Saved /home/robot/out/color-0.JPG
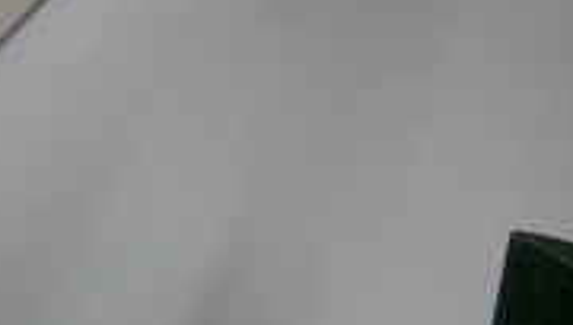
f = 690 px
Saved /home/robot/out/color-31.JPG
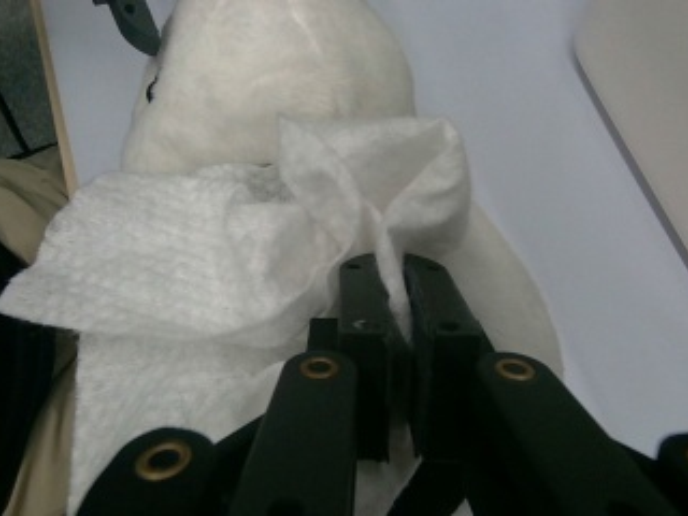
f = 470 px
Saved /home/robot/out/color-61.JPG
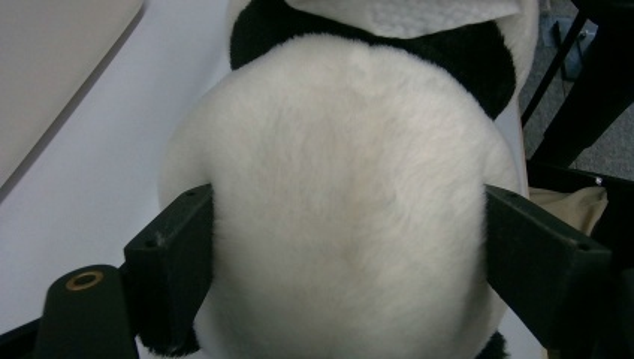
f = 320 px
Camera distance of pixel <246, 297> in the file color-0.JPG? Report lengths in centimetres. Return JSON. {"answer_cm": 21.6}
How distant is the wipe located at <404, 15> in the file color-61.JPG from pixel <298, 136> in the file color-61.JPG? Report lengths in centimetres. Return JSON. {"answer_cm": 6.8}
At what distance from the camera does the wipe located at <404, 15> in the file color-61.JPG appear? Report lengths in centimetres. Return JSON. {"answer_cm": 11.5}
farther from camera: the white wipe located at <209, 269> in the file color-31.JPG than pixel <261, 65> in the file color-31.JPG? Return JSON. {"answer": false}
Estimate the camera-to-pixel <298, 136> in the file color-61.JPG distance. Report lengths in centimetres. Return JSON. {"answer_cm": 8.3}
